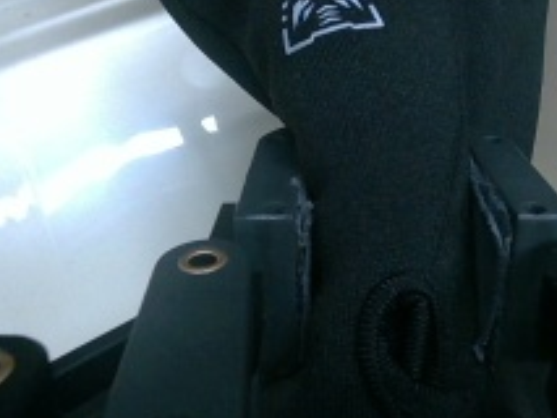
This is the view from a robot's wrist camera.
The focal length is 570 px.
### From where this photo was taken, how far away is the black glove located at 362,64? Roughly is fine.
about 90 mm

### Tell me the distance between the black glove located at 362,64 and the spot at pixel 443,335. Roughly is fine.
about 44 mm

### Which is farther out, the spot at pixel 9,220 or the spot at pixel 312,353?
the spot at pixel 9,220

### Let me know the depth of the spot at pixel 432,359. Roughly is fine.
about 84 mm

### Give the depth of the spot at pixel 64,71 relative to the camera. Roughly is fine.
about 195 mm

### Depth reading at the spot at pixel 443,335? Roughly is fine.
about 84 mm

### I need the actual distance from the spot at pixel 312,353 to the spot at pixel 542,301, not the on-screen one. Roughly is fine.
about 35 mm

